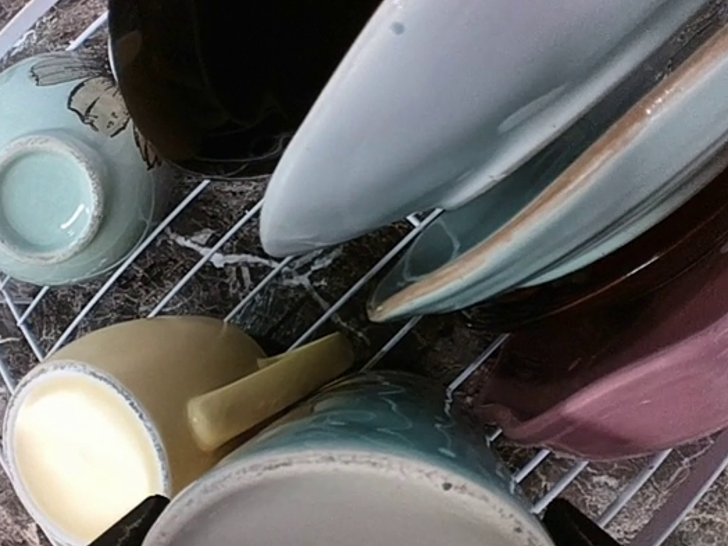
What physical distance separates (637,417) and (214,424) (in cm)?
9.9

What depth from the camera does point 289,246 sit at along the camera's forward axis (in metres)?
0.105

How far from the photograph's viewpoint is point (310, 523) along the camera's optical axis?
6.2 centimetres

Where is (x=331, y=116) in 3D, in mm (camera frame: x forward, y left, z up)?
(59, 4, 20)

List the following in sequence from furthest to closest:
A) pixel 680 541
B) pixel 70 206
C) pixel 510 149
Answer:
pixel 680 541
pixel 70 206
pixel 510 149

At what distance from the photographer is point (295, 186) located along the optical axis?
75mm

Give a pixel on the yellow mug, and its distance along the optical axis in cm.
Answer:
(104, 427), 10.3 cm

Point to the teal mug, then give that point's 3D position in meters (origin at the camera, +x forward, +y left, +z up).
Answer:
[368, 510], at (0.062, -0.001, -0.034)

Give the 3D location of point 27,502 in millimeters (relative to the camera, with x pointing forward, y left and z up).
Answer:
(102, 97, -66)

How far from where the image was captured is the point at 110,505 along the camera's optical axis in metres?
0.101

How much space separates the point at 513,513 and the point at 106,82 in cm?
21.3

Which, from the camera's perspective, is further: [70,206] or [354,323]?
[354,323]

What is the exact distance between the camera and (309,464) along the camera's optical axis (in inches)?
2.48

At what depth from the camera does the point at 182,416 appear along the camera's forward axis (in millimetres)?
115

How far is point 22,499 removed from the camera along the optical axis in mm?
103

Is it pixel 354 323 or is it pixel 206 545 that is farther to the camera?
pixel 354 323

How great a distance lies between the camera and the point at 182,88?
0.097 meters

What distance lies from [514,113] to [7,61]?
424 mm

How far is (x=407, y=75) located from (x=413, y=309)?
49 mm
